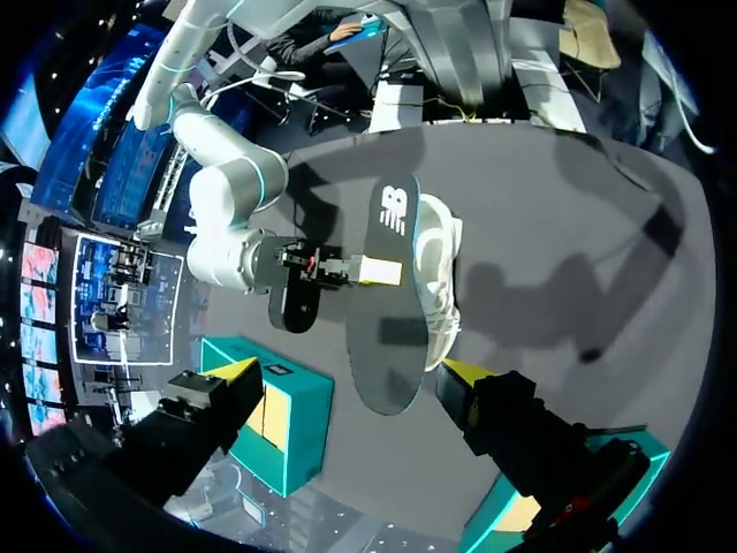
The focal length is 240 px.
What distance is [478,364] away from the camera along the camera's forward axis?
1.223 feet

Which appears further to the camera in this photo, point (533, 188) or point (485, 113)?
point (485, 113)

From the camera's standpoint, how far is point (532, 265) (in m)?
0.35

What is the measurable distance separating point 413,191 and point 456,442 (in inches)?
17.46

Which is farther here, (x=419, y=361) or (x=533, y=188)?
(x=533, y=188)

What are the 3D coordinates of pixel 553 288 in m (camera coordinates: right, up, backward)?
(0.335, -0.023, -0.325)

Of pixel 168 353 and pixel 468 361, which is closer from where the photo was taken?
pixel 468 361

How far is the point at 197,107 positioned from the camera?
13.17 inches

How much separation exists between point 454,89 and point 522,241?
62.3 centimetres

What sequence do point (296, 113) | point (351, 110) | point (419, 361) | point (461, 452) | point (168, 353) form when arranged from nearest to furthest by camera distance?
point (419, 361) → point (461, 452) → point (351, 110) → point (296, 113) → point (168, 353)

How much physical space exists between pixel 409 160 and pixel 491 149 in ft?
0.61

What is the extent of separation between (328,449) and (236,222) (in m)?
0.54

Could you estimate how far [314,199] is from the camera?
611mm

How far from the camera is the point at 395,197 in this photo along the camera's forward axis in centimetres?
25.8

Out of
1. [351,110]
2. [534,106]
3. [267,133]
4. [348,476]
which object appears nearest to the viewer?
[348,476]

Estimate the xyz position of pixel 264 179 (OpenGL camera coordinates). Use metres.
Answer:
(-0.153, 0.154, -0.347)

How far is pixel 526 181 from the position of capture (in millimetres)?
365

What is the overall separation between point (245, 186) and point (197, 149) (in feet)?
0.57

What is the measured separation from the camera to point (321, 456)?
0.48 m

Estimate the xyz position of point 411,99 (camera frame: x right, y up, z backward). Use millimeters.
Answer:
(203, 690, -759)

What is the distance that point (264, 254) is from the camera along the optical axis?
0.28 meters

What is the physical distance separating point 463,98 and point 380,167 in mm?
472

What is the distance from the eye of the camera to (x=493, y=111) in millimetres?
631
